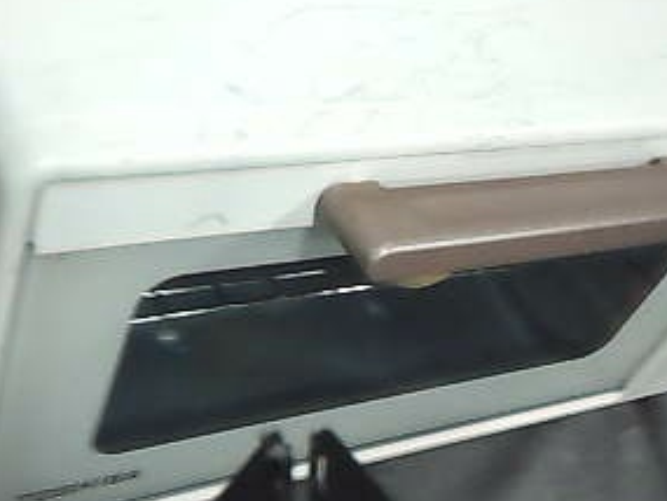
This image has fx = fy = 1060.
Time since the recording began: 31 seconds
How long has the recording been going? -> 31 seconds
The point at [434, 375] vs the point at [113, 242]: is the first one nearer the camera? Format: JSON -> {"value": false}
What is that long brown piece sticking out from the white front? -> A handle
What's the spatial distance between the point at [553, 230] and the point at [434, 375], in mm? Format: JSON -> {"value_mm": 146}
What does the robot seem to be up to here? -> Probably opening or closing an oven
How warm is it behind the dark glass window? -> I can't tell the temperature from a photo.
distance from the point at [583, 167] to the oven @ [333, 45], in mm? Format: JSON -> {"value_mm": 86}
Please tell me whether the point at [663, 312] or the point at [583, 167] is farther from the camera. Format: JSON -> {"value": "point at [663, 312]"}
